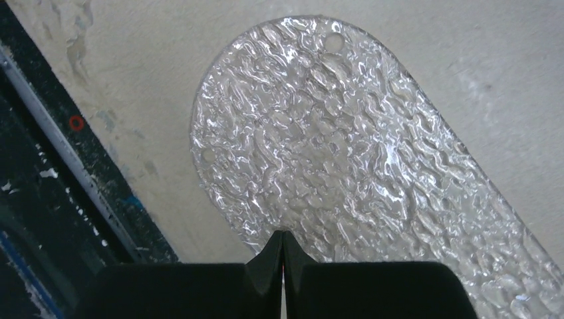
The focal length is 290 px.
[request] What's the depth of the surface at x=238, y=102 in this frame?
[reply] 14.7cm
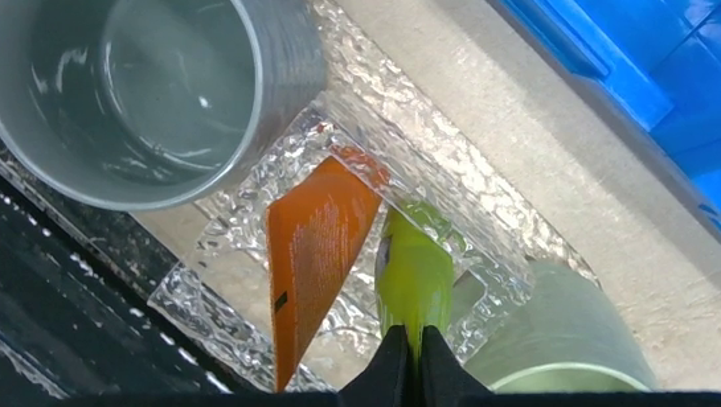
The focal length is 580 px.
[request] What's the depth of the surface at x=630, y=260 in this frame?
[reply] 27.4cm
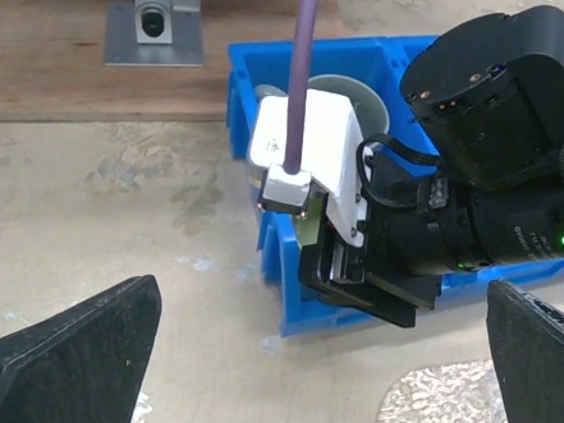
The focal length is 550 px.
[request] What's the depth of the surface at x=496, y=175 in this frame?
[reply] 22.7cm
